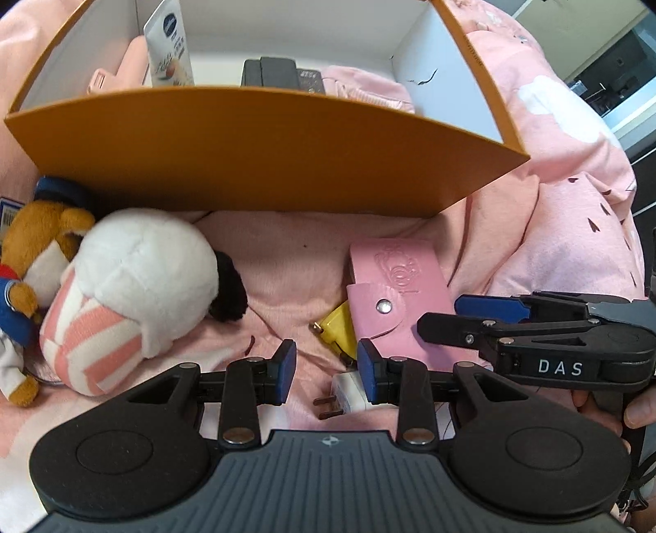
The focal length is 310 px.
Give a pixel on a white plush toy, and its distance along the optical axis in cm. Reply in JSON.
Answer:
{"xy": [140, 283], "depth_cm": 12.0}

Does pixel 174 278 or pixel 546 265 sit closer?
pixel 174 278

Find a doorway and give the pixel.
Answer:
(615,82)

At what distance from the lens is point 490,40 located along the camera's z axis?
0.320m

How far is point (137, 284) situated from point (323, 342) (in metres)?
0.124

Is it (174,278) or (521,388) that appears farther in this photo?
(174,278)

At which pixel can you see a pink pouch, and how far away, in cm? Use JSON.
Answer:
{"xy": [361, 86], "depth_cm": 22.7}

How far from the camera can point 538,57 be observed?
0.991 feet

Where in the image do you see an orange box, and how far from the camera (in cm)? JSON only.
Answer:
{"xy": [263, 152], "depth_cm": 14.4}

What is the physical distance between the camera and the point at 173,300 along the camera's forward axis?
0.130 meters

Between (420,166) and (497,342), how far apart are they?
0.359 ft

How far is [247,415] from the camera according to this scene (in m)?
0.068

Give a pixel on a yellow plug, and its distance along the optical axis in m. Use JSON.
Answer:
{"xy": [338, 332], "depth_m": 0.200}

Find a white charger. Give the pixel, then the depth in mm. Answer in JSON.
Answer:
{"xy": [347, 392], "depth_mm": 183}

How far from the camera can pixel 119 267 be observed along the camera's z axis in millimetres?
117

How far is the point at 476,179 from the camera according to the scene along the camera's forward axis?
18.8cm

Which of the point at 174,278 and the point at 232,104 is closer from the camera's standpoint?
the point at 232,104

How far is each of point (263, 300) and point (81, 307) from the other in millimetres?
117

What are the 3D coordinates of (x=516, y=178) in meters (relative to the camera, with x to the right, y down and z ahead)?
(0.189, -0.097, 0.254)

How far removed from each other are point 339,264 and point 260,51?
0.237m

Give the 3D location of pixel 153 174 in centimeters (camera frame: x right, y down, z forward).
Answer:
(-9.6, -5.5, 14.3)

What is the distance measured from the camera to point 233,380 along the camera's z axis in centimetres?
8.5

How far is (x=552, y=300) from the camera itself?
0.549ft
